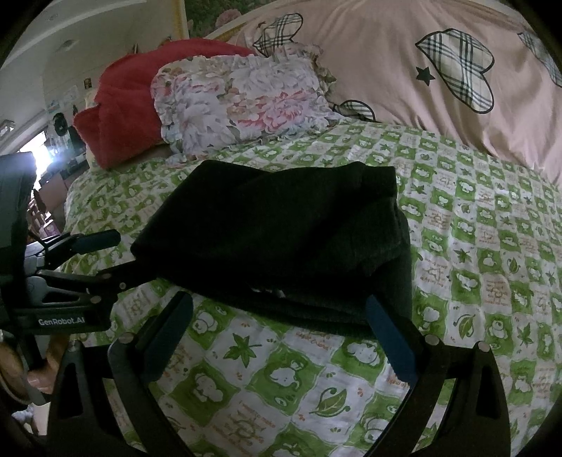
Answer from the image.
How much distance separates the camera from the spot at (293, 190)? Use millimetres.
173
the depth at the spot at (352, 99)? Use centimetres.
43.9
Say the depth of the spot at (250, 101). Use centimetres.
42.4
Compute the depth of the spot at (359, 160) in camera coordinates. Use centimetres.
33.3
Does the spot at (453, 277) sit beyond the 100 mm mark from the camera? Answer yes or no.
Yes.
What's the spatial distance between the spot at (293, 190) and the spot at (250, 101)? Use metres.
0.370
